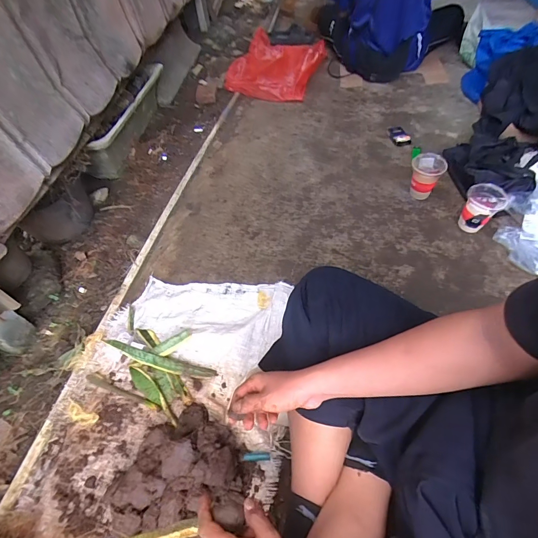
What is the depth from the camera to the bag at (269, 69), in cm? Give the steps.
Opposite edges: (224, 86), (324, 42)
Real size across the view ≈ 47.4 cm
Size in pixels = √((324 − 224)² + (86 − 42)²) = 109 px
Focal length ≈ 340 px
Depth = focal length × real size / size in pixels = 340 × 47.4 / 109 = 147.9 cm
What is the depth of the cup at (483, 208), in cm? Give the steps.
Opposite edges: (458, 226), (501, 189)
Real size across the view ≈ 15.4 cm
Size in pixels = √((501 − 458)² + (226 − 189)²) = 57 px
Depth = focal length × real size / size in pixels = 340 × 15.4 / 57 = 91.9 cm
